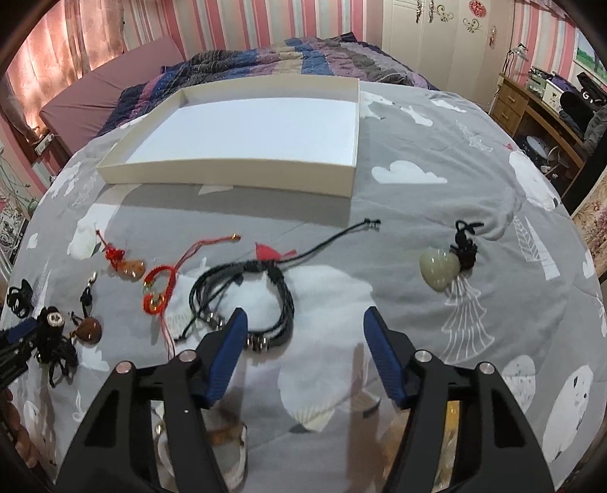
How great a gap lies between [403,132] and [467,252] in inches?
6.98

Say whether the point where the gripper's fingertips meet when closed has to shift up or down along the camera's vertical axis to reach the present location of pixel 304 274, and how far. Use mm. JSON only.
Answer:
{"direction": "up", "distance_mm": 20}

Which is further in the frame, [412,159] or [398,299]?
[412,159]

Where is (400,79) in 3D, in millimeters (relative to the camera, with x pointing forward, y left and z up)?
(811, -450, 790)

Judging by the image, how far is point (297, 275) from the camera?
157mm

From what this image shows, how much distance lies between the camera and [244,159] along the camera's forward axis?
17.4 centimetres

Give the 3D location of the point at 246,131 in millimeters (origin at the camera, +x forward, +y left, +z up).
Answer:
(259, 72, 147)

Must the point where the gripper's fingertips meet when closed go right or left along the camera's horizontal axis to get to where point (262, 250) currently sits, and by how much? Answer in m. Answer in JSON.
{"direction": "left", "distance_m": 0.031}

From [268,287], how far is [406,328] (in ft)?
0.312

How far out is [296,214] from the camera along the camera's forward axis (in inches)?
7.26

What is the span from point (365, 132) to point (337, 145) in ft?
0.158

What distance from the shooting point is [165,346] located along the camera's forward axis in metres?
0.131

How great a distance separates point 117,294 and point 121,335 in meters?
0.038

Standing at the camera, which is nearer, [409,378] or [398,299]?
[409,378]

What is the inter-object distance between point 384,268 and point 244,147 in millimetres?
195

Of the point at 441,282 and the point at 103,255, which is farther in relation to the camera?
the point at 103,255

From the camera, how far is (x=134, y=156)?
263mm

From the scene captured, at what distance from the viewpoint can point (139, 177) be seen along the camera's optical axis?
0.697 ft

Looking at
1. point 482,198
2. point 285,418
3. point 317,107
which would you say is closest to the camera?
point 285,418

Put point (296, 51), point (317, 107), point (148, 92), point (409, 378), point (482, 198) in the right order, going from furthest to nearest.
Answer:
point (296, 51), point (148, 92), point (317, 107), point (482, 198), point (409, 378)

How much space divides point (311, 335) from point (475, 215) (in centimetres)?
18.4

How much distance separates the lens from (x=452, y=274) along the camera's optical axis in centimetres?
14.8

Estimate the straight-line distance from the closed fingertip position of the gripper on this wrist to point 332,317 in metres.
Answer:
0.021

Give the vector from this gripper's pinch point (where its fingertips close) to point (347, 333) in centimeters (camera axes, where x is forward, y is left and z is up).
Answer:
(0.6, -2.6, -1.5)

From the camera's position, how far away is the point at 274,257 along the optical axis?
0.540ft

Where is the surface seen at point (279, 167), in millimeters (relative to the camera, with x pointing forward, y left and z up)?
(175, 20, 65)

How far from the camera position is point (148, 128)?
0.925ft
